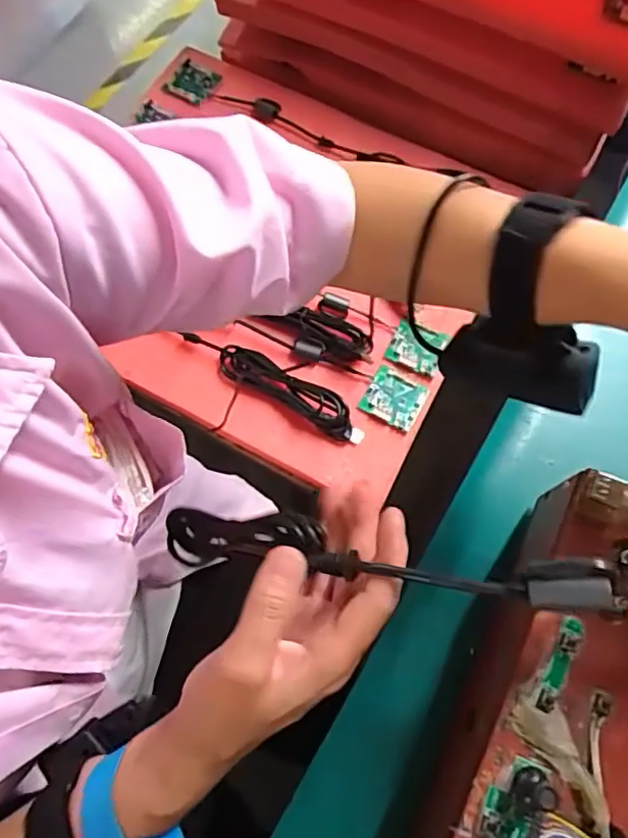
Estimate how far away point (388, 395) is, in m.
0.639
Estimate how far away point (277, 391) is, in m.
0.628
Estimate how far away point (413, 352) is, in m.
0.654
